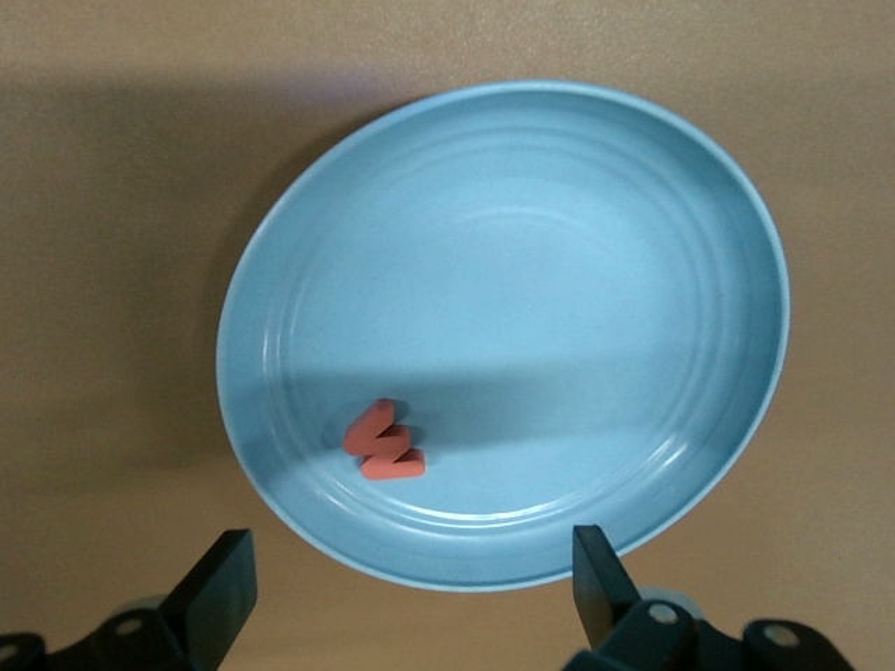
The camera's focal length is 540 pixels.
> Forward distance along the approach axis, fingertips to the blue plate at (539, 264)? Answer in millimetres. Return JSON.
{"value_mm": 35}
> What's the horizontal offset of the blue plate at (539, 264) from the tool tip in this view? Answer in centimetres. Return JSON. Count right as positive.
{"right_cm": 4.2}
